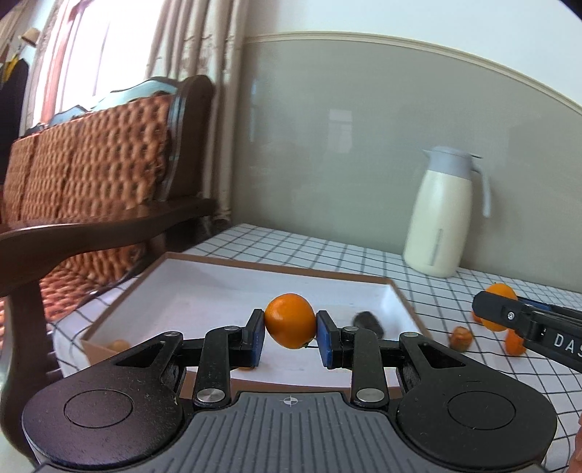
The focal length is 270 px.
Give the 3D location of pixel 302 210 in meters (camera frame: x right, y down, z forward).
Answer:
(0.028, -0.109, 0.710)

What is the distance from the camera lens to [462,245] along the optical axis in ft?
1.665

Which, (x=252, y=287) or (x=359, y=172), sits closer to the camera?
(x=252, y=287)

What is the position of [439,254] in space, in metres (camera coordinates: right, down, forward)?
(0.303, 0.006, 0.499)

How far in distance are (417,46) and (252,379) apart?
0.785 m

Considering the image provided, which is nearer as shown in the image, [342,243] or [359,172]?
[359,172]

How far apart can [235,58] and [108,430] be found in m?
0.802

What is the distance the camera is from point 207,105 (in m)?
0.621

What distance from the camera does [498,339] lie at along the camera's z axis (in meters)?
0.309

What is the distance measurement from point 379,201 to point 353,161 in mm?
117

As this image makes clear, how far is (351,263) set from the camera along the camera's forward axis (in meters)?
0.544

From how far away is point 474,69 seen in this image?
18.16 inches

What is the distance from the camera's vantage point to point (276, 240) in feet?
2.052

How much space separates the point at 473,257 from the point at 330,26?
0.736 meters

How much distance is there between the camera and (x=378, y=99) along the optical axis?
0.571 meters

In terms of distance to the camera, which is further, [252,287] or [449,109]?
[449,109]

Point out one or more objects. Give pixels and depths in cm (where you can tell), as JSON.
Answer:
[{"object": "dark fruit", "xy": [368, 323]}, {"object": "small brownish fruit", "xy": [120, 344]}, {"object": "white box", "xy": [204, 291], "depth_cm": 36.2}, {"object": "small brown fruit", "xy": [460, 337], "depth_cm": 28.7}]

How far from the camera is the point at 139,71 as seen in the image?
0.814 m
